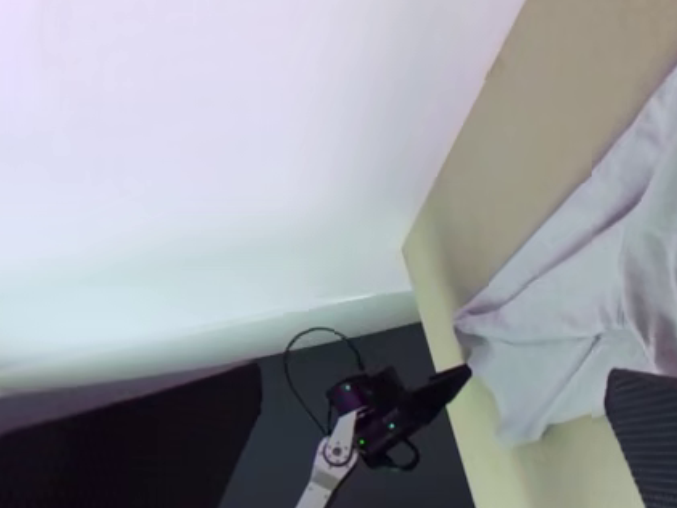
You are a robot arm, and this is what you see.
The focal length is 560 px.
From where this photo was taken, how far away is the point at (375, 409)?
A. 458 millimeters B. 779 millimeters
B
Is it the point at (116, 266) or the point at (172, 188) that's farther from the camera?
A. the point at (172, 188) B. the point at (116, 266)
B
Depth order question: does the point at (127, 495) come after the point at (97, 367) going away from the camera?
A. Yes B. No
B
depth check: the point at (446, 471) vs the point at (105, 278), which is farther
A. the point at (446, 471) B. the point at (105, 278)
A
Calculate the distance from the point at (446, 471) to the point at (375, 409).
A. 1232 millimeters B. 293 millimeters C. 473 millimeters D. 764 millimeters
A
Using depth, how far is the point at (97, 367) from the point at (116, 266)?
A. 933 millimeters B. 1870 millimeters
A
